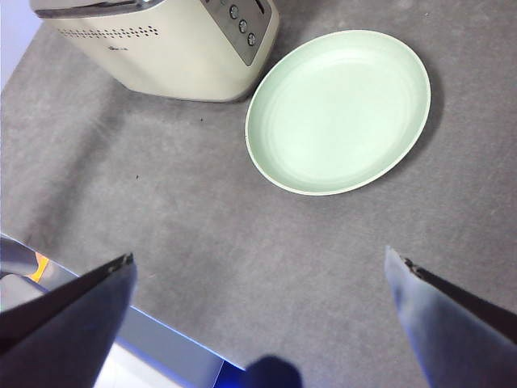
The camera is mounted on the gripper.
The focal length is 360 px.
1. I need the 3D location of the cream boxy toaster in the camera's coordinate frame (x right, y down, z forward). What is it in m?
(-0.064, -0.150, 0.385)
